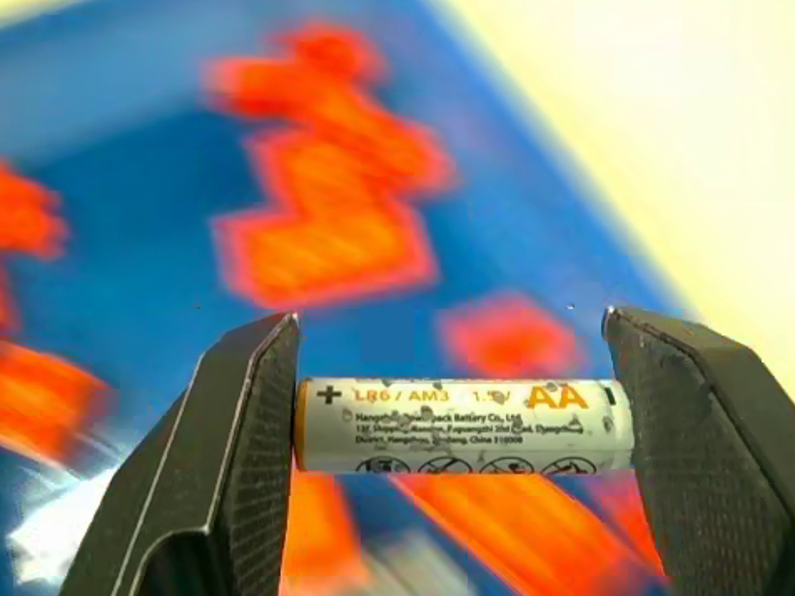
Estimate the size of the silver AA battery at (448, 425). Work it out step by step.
True size ≈ 4.6 cm
Opposite edges: (296, 425), (632, 427)
Apparent size = √((632 - 296)² + (427 - 425)²) = 336 px
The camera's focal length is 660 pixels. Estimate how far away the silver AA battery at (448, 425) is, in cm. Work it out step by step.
Distance from the camera = focal length × true size / apparent size = 660 × 4.6 / 336 = 9.0 cm
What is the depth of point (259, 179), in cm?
24.5
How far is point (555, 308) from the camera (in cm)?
20.7
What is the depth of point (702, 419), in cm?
7.1
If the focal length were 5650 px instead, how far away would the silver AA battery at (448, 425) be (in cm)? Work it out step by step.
Distance from the camera = focal length × true size / apparent size = 5650 × 4.6 / 336 = 77.4 cm
